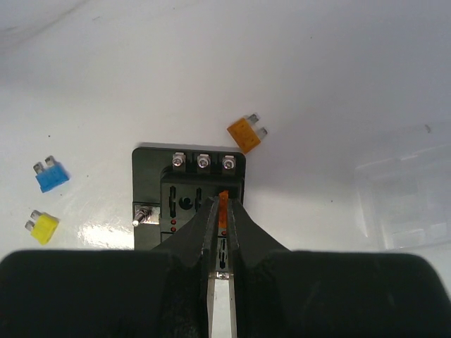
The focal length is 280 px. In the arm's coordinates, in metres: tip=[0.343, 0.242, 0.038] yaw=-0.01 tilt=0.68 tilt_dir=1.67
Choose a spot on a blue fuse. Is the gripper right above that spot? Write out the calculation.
Blue fuse: pixel (52, 176)
Going straight down, the gripper lands at: (222, 191)
Gap right in the picture: about -0.111 m
Gap up in the picture: about 0.008 m
Picture right, in the arm's axes = (cos(yaw), sin(yaw)) = (cos(-0.01), sin(-0.01)) = (1.000, -0.010)
Picture up, in the arm's axes = (-sin(yaw), cos(yaw)) = (0.010, 1.000)
Move = gap right * picture right + gap up * picture up = -0.111 * (1.000, -0.010) + 0.008 * (0.010, 1.000) = (-0.111, 0.009) m
Goal = tip + move = (0.343, 0.242) + (-0.111, 0.009) = (0.232, 0.251) m
Length of the move = sqrt((-0.111)^2 + 0.009^2) = 0.111 m
Lined up (within 0.02 m)? 0.111 >= 0.02, so no
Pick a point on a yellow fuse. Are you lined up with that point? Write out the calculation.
Yellow fuse: pixel (43, 229)
Going straight down, the gripper lands at: (222, 191)
Gap right in the picture: about -0.123 m
Gap up in the picture: about -0.029 m
Picture right, in the arm's axes = (cos(yaw), sin(yaw)) = (cos(-0.01), sin(-0.01)) = (1.000, -0.010)
Picture up, in the arm's axes = (-sin(yaw), cos(yaw)) = (0.010, 1.000)
Move = gap right * picture right + gap up * picture up = -0.123 * (1.000, -0.010) + (-0.029) * (0.010, 1.000) = (-0.123, -0.028) m
Goal = tip + move = (0.343, 0.242) + (-0.123, -0.028) = (0.220, 0.214) m
Length of the move = sqrt((-0.123)^2 + (-0.028)^2) = 0.126 m
Lined up (within 0.02 m)? 0.126 >= 0.02, so no
